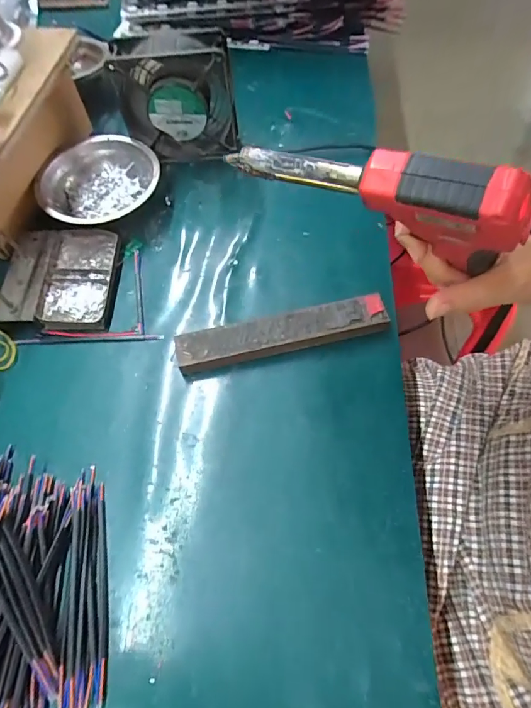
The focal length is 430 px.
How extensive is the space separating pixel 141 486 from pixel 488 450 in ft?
1.006

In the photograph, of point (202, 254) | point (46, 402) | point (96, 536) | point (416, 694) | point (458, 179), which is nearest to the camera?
point (458, 179)

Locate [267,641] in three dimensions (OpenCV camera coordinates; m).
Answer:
(0.002, 0.197, 0.293)

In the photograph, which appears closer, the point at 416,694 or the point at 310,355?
the point at 416,694

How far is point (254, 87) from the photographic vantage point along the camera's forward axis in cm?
57.6

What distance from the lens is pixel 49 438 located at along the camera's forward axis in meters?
0.362

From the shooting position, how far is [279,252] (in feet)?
1.457

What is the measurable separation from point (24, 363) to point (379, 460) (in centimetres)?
33.1

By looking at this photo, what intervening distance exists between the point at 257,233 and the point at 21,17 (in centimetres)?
55.6

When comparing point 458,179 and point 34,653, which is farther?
point 34,653

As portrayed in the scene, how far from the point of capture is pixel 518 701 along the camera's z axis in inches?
13.09

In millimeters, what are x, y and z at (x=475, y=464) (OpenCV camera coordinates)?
(195, 103, 397)

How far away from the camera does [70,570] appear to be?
1.004ft

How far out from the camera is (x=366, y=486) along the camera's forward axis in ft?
1.106

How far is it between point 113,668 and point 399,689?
0.188 meters

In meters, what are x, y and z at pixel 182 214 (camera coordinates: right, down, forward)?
(-0.092, -0.155, 0.473)

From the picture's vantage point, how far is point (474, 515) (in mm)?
388

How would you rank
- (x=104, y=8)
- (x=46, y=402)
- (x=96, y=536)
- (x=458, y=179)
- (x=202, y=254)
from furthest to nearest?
1. (x=104, y=8)
2. (x=202, y=254)
3. (x=46, y=402)
4. (x=96, y=536)
5. (x=458, y=179)

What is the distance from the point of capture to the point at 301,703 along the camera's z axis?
0.276 m

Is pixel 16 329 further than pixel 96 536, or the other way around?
pixel 16 329

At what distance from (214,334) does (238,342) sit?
0.023 m

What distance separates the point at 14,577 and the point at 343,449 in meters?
0.252

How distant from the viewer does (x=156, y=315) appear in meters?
0.414
